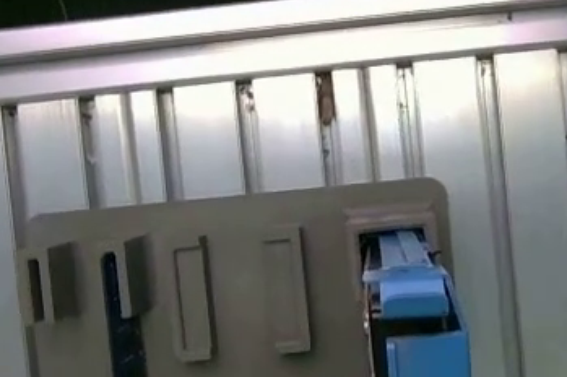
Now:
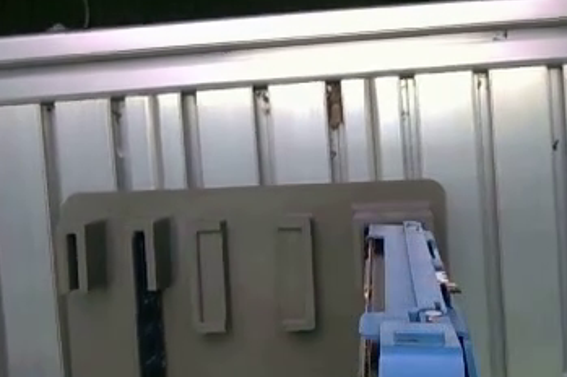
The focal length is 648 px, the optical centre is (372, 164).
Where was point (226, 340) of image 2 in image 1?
[213, 368]
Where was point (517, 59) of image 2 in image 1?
[524, 42]
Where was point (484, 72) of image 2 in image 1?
[489, 57]
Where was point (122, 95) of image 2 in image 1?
[91, 94]
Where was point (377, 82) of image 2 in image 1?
[372, 72]
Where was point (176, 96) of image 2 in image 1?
[151, 94]
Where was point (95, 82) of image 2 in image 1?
[60, 81]
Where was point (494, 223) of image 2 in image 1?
[505, 223]
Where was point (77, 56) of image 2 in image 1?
[40, 54]
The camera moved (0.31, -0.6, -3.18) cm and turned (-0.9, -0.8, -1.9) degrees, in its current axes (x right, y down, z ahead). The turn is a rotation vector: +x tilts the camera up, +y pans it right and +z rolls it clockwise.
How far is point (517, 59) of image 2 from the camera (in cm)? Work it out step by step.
Same point in image 1: (524, 42)
Lens distortion: small
With the camera's turn undone = (524, 42) rotated by (0.9, 0.8, 1.9) degrees = (538, 36)
Parallax in y = 36 - 59 = -23 px
Pixels from centre = 36 - 164 = -128 px
Depth = (focal length × move down - pixels from centre × move ahead) / parallax = (648 × (-0.6) - (-128) × (-3.18)) / (-23) = (-388.8 - 407.04) / (-23) = -795.84 / (-23) = 34.6 cm
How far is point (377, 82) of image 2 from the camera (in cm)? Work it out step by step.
Same point in image 1: (372, 72)
Lens distortion: small
With the camera's turn undone = (372, 72) rotated by (0.9, 0.8, 1.9) degrees = (384, 62)
Parallax in y = 62 - 82 = -20 px
Pixels from centre = 62 - 164 = -102 px
Depth = (focal length × move down - pixels from centre × move ahead) / parallax = (648 × (-0.6) - (-102) × (-3.18)) / (-20) = (-388.8 - 324.36) / (-20) = -713.16 / (-20) = 35.7 cm
